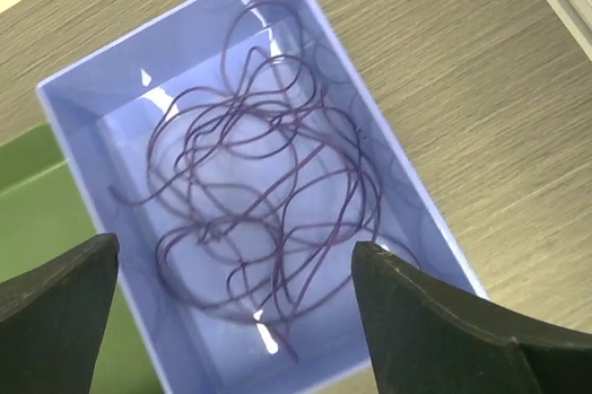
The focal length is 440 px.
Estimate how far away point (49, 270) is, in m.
0.109
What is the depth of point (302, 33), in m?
0.285
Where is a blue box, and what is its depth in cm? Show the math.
Location: (76, 148)
Edge pixels: (143, 26), (342, 376)
Size in pixels = sqrt((342 - 143)^2 + (376 - 26)^2) = 403 px
Actual size ≈ 22.3 cm
Distance = focal length * actual size / size in pixels = 440 * 22.3 / 403 = 24.3 cm
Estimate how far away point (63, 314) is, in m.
0.106
